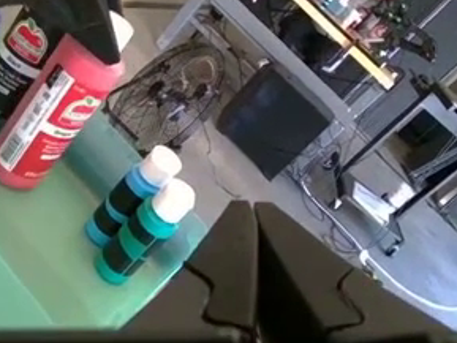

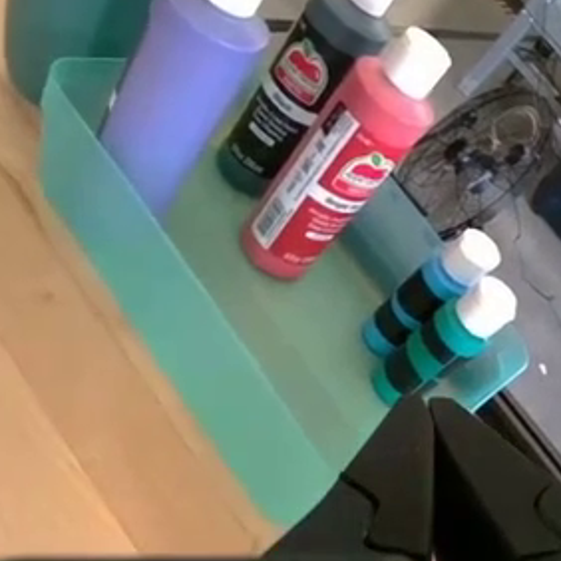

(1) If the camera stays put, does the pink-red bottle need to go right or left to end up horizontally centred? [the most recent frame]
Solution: Left.
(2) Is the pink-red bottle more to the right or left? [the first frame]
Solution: Left.
